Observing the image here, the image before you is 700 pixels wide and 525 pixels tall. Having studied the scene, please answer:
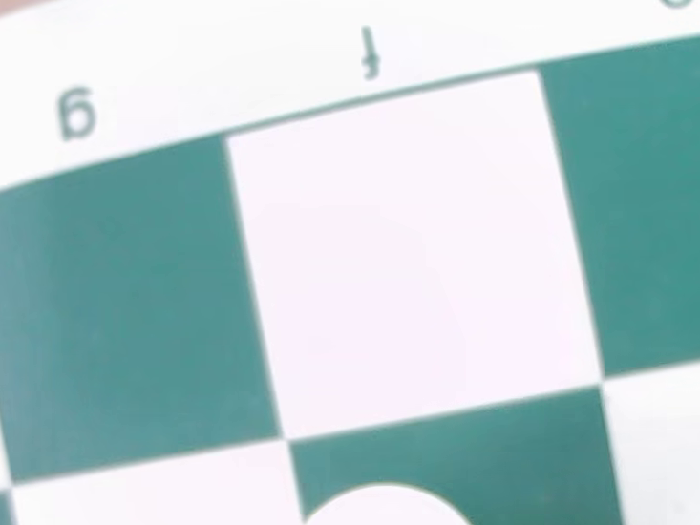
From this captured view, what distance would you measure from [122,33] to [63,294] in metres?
0.034

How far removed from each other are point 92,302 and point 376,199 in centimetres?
3.7

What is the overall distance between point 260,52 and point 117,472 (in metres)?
0.054

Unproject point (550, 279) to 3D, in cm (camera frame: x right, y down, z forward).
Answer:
(2.3, 0.2, 13.3)

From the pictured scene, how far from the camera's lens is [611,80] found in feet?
0.434

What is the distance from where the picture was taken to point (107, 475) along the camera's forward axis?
5.58 inches

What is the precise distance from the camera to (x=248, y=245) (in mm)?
140

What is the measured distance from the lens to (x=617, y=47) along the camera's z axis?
132 millimetres

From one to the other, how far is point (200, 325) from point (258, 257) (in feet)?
0.035

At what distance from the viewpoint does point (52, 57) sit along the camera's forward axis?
0.146 meters

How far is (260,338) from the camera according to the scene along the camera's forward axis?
139 millimetres

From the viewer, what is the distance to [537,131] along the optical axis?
0.134 metres

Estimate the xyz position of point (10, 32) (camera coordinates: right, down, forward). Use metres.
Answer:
(-0.044, -0.031, 0.147)

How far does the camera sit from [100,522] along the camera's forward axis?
0.464 ft

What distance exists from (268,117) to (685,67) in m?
0.050

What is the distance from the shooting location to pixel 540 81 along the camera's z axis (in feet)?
0.440

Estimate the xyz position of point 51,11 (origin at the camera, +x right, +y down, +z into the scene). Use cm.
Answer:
(-3.9, -3.3, 14.6)
